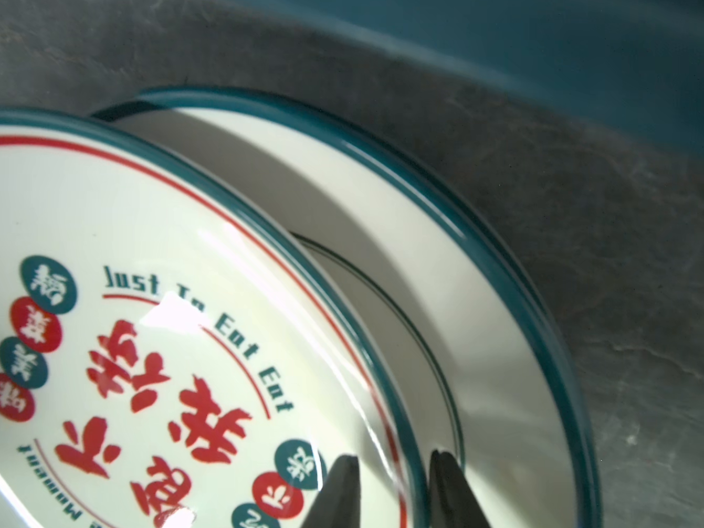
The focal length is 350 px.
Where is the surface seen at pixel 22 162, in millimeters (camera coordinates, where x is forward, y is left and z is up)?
(104, 86, 25)

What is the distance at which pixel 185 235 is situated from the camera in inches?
3.84

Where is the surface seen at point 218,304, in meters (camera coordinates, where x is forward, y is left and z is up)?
(0.103, 0.036, -0.011)

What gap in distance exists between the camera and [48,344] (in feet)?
0.43

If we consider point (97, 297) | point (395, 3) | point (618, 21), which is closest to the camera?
point (618, 21)

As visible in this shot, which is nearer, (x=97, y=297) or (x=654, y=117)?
(x=654, y=117)

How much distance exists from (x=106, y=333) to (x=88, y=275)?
1.9cm

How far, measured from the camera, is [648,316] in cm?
8.8

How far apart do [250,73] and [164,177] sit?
0.05 metres

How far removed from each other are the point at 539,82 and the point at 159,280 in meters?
0.12

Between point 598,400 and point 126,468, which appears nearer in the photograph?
point 598,400

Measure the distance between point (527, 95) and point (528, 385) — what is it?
0.07 metres

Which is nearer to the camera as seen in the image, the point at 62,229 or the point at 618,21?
the point at 618,21

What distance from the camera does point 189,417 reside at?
0.395ft

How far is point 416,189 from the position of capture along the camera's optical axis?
8.2 cm

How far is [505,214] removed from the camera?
0.10 m

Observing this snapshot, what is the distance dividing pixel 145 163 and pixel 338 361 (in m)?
0.07

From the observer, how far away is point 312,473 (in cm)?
10.6

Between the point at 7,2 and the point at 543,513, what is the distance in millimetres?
242

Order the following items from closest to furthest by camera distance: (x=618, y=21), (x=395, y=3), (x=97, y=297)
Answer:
(x=618, y=21), (x=395, y=3), (x=97, y=297)

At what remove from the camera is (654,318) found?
0.09 meters

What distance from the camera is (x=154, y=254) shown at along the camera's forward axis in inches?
4.13

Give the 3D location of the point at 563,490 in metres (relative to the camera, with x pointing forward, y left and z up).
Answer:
(0.083, -0.054, -0.054)
